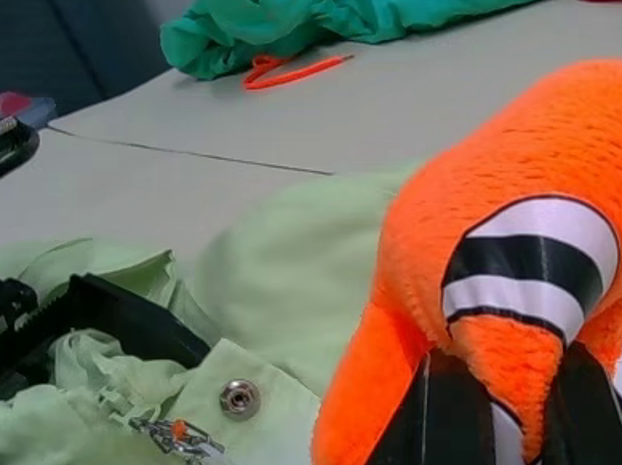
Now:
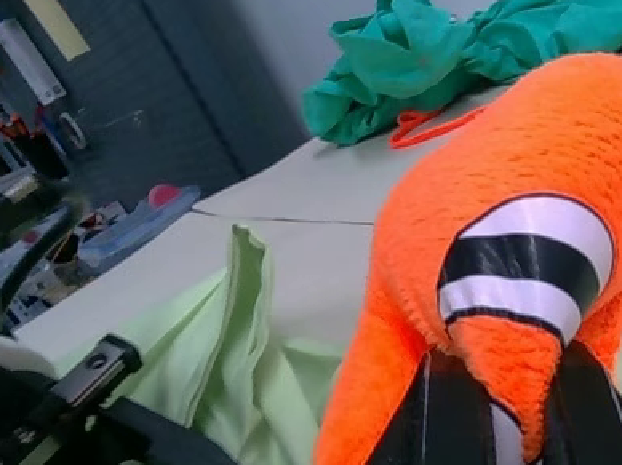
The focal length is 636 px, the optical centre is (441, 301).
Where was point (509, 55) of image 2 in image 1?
[355, 15]
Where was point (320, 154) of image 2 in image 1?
[179, 85]
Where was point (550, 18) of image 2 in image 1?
out of view
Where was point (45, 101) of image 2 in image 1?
out of view
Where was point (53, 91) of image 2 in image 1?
out of view
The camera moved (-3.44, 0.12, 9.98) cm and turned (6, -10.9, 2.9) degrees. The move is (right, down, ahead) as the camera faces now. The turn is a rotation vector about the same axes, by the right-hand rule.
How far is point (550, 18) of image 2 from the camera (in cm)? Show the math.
Match in image 1: out of view, so can't triangulate
Depth by eye ~ 51.1 cm
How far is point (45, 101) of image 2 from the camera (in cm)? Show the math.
Match in image 1: out of view, so can't triangulate
Depth by eye ~ 123.7 cm
